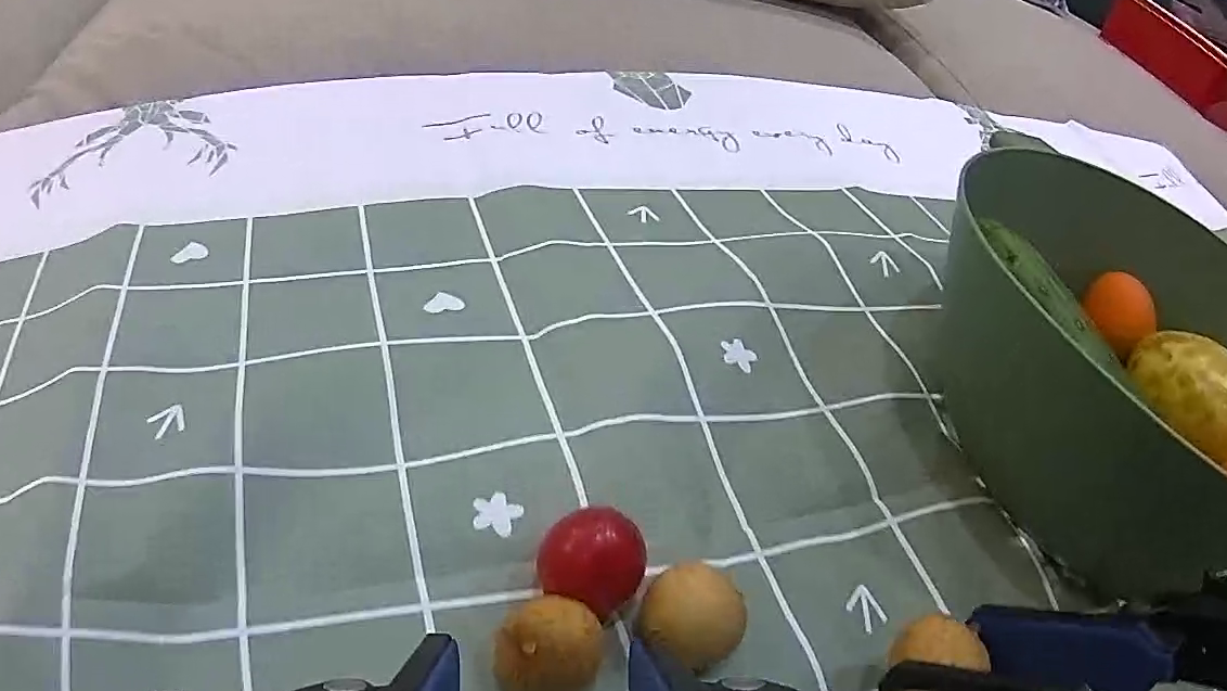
Input: Tell me the width of the red fruit at column 591, row 562 in the real world. Give it in mm.
Output: 26 mm
Input: Could you check which is nearer to the camera, the green checked tablecloth at column 106, row 440 or the grey sofa at column 280, row 7?
Output: The green checked tablecloth
Input: distance from camera to the red fruit at column 591, row 562, in mm?
Output: 188 mm
